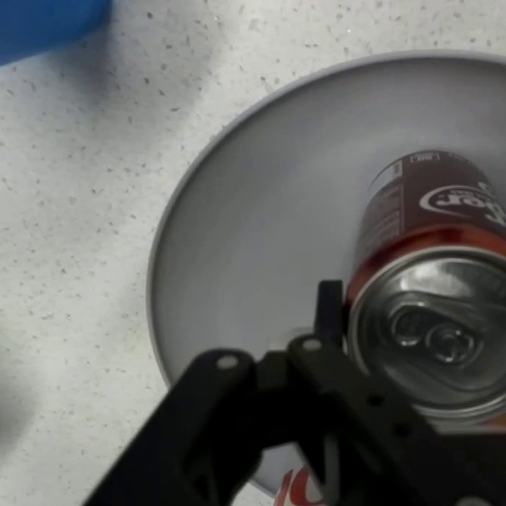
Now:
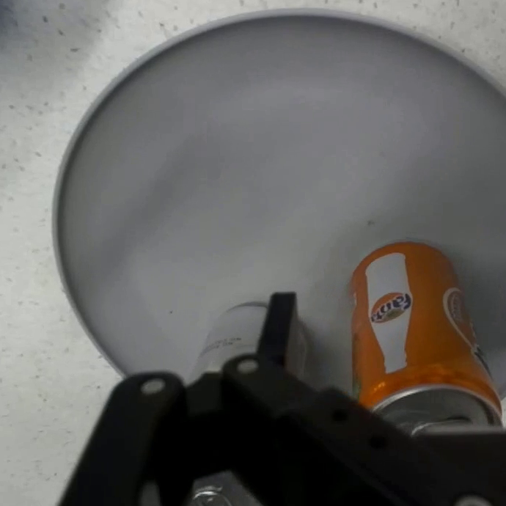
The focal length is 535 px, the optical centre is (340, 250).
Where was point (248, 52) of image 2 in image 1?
[353, 100]
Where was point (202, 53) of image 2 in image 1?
[305, 104]
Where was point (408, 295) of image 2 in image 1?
moved
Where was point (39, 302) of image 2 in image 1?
[127, 369]
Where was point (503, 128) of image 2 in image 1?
out of view
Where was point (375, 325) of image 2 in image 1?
moved
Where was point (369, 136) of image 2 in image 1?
hidden
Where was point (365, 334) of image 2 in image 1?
moved
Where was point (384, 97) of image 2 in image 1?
[499, 140]
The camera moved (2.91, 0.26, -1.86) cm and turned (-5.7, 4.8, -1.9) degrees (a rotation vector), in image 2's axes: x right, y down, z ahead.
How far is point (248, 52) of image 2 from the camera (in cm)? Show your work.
Match in image 1: (353, 100)
Lens distortion: small
Corrected for the turn = (353, 100) rotated by (5.7, -4.8, 1.9) degrees = (314, 40)
Parallax in x = 314 - 248 = 66 px
Pixels from centre = 314 - 340 = -26 px
Depth = (focal length × move right - pixels from centre × move ahead) / parallax = (535 × 2.91 - (-26) × (-1.86)) / 66 = (1556.85 - 48.36) / 66 = 1508.49 / 66 = 22.9 cm
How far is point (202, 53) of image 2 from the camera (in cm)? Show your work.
Match in image 1: (305, 104)
Lens distortion: small
Corrected for the turn = (305, 104) rotated by (5.7, -4.8, 1.9) degrees = (264, 41)
Parallax in x = 264 - 202 = 62 px
Pixels from centre = 264 - 340 = -76 px
Depth = (focal length × move right - pixels from centre × move ahead) / parallax = (535 × 2.91 - (-76) × (-1.86)) / 62 = (1556.85 - 141.36) / 62 = 1415.49 / 62 = 22.8 cm
